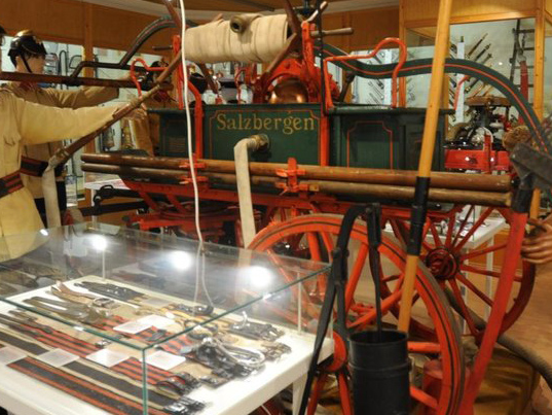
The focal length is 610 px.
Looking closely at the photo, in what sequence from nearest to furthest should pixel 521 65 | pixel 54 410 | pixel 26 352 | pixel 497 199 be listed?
pixel 54 410
pixel 26 352
pixel 497 199
pixel 521 65

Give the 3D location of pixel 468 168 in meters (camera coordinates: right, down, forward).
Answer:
(1.01, -0.21, 3.16)

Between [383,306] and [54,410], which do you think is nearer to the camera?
[54,410]

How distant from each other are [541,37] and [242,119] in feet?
11.6

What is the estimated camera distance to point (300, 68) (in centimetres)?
308

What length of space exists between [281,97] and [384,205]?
2.69 ft

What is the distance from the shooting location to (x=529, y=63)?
550 cm

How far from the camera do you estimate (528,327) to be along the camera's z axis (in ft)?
14.5

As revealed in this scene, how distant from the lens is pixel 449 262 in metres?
3.00

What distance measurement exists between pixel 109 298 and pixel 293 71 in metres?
1.58

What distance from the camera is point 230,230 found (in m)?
4.69

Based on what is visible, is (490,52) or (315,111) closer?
(315,111)

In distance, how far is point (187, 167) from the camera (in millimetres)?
3175

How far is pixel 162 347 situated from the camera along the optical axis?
5.29ft

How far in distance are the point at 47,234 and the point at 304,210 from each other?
53.4 inches

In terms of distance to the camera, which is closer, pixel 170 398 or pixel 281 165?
pixel 170 398

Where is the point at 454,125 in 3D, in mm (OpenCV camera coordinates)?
(1270, -583, 4267)

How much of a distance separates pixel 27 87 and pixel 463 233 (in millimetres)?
2979

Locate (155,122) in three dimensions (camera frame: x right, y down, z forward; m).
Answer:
(-0.75, -0.54, 3.87)

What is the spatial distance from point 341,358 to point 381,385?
60 centimetres

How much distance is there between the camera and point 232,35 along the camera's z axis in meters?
2.95

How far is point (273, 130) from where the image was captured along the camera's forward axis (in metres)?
3.00

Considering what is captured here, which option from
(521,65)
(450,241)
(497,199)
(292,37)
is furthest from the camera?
(521,65)
